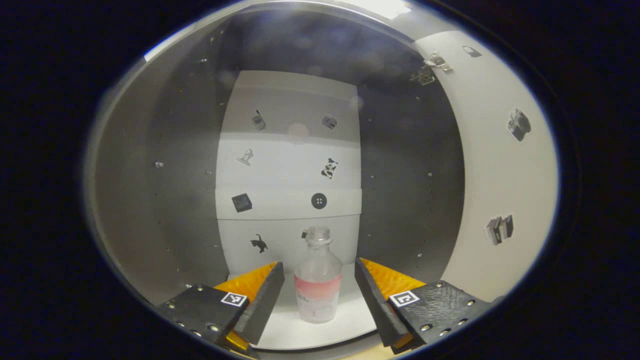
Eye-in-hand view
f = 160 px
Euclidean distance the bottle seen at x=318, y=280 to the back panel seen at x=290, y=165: 28.5 cm
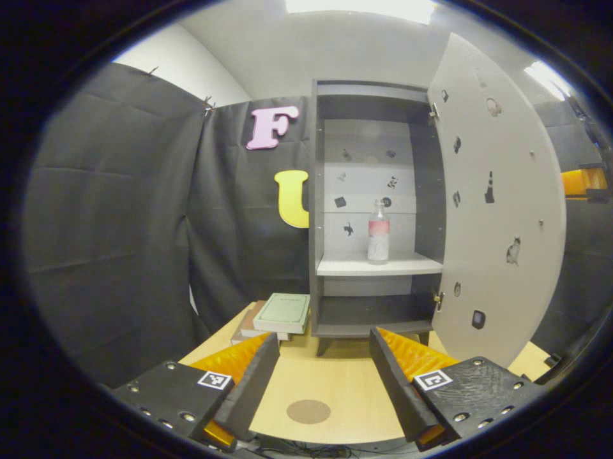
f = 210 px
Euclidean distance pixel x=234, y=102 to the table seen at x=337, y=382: 268.4 cm
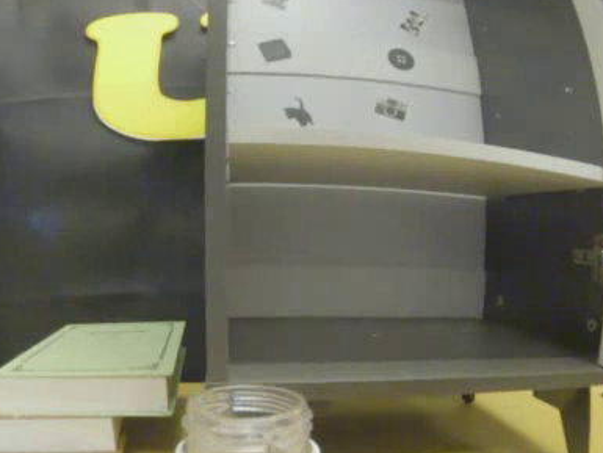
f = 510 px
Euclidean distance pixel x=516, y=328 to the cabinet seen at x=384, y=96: 40.4 cm
